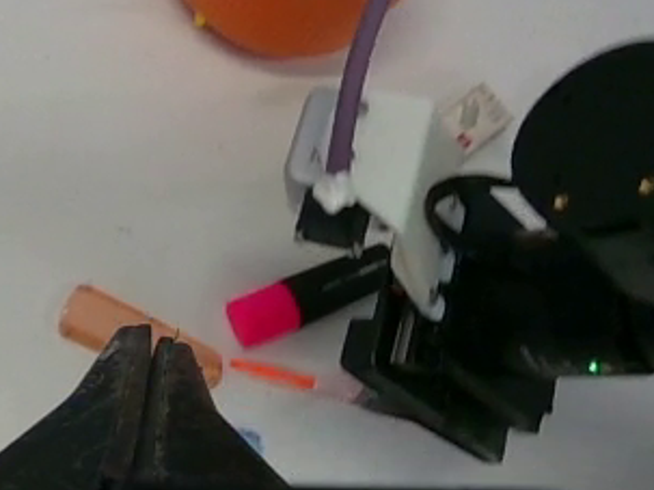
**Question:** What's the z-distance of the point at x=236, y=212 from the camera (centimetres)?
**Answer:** about 46.5 centimetres

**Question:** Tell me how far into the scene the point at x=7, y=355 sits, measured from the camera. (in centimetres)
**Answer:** about 38.7 centimetres

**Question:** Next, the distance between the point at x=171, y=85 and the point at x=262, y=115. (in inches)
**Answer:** about 2.2 inches

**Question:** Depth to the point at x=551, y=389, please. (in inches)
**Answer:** about 14.2 inches

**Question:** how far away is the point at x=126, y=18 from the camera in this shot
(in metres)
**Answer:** about 0.475 metres

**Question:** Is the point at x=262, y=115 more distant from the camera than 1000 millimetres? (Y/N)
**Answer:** N

